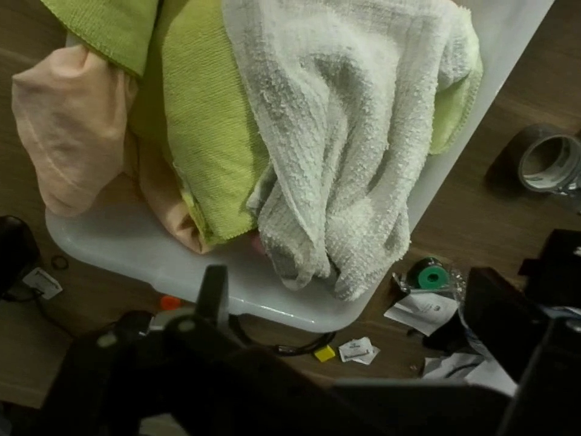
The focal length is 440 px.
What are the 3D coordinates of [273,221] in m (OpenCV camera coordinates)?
(-0.012, 0.002, 0.299)

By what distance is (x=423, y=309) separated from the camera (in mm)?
821

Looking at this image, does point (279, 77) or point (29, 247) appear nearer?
point (279, 77)

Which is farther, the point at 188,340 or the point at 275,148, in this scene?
the point at 275,148

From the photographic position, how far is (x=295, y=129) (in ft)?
0.86

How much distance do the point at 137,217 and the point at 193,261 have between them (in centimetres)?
6.5

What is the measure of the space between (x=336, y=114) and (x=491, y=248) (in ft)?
1.98

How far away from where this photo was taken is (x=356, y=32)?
0.28m

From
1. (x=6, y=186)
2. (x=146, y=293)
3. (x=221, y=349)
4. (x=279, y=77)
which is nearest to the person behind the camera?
(x=221, y=349)

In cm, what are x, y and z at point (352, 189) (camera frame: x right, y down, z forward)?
(4.0, -1.9, 29.4)

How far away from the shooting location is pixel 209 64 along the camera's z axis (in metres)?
0.28

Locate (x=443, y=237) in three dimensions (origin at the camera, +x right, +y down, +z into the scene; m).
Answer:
(0.258, 0.033, 0.768)

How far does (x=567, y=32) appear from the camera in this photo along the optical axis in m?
0.60

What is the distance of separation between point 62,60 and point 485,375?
0.90m

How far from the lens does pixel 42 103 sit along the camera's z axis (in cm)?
28.1

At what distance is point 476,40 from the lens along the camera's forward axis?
0.940 ft

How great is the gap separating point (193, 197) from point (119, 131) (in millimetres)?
71

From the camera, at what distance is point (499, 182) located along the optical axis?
717 millimetres

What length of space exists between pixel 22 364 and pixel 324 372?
665mm

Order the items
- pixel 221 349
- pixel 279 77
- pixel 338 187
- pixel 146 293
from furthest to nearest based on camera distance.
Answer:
pixel 146 293 > pixel 338 187 > pixel 279 77 > pixel 221 349

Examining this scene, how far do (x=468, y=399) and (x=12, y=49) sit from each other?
73.5cm

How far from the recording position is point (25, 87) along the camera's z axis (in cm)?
28.0

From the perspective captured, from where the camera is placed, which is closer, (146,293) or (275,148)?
(275,148)
